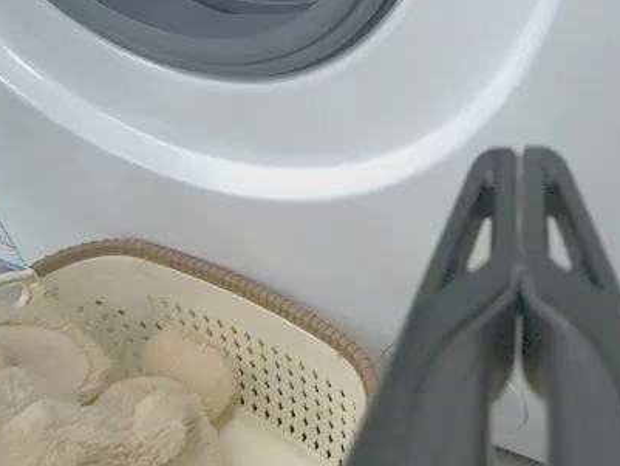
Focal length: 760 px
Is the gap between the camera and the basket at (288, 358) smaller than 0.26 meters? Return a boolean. false
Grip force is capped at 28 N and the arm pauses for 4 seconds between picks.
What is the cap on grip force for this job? The grip force is capped at 28 N.
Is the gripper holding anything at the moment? No, nothing
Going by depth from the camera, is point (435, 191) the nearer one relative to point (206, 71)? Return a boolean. true
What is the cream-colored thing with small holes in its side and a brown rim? A laundry basket
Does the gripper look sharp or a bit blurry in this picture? A bit blurry
